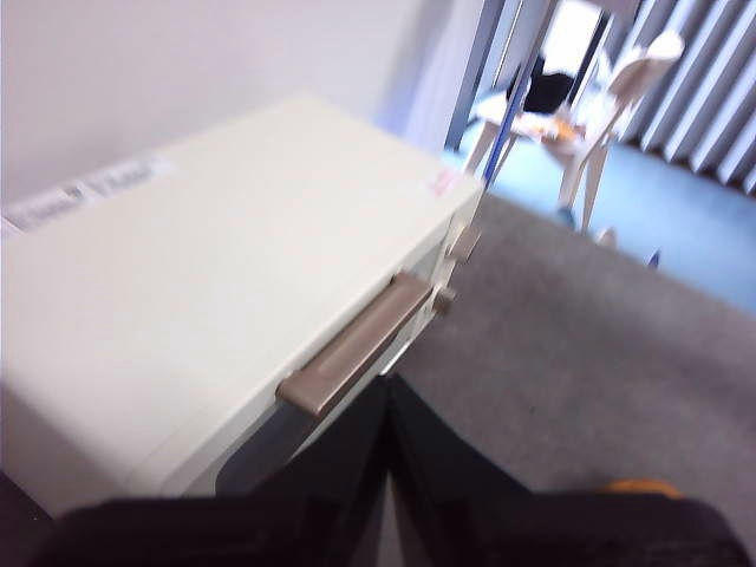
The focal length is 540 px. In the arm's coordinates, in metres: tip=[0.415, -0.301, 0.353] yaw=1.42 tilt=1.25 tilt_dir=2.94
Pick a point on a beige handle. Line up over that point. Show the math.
Beige handle: at (354, 353)
Going straight down, the gripper lands: below the picture
Gap right in the picture: about 0.001 m
Gap up in the picture: about 0.140 m
Picture right, in the arm's axes = (cos(yaw), sin(yaw)) = (cos(1.42), sin(1.42)) = (0.150, 0.989)
Picture up, in the arm's axes = (-sin(yaw), cos(yaw)) = (-0.989, 0.150)
Move = gap right * picture right + gap up * picture up = 0.001 * (0.150, 0.989) + 0.140 * (-0.989, 0.150) = (-0.138, 0.022) m
Target = tip + move = (0.415, -0.301) + (-0.138, 0.022) = (0.277, -0.279) m
Distance to move = sqrt((-0.138)^2 + 0.022^2) = 0.140 m
Lined up before moving (within 0.02 m)? 0.140 >= 0.02, so no
